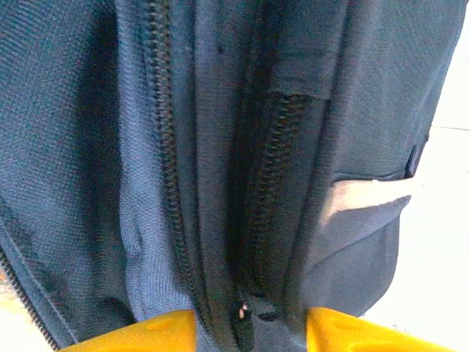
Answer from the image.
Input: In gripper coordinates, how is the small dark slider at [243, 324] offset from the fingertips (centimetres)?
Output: Left: 0.2 centimeters, up: 0.2 centimeters, back: 0.1 centimeters
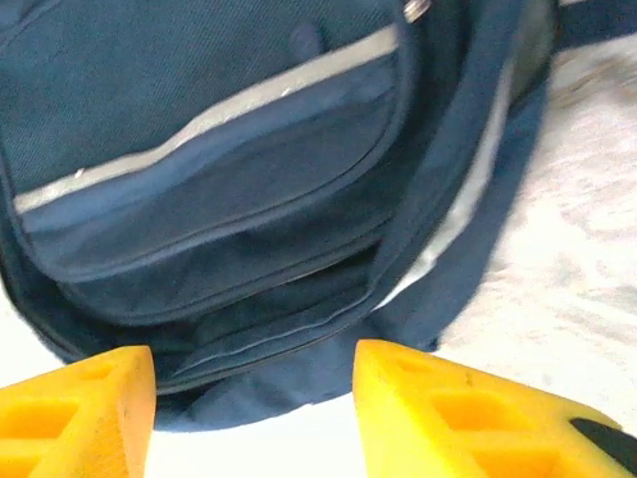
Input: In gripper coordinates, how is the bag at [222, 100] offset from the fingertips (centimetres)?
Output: Left: 1.3 centimeters, up: 0.6 centimeters, forward: 15.5 centimeters
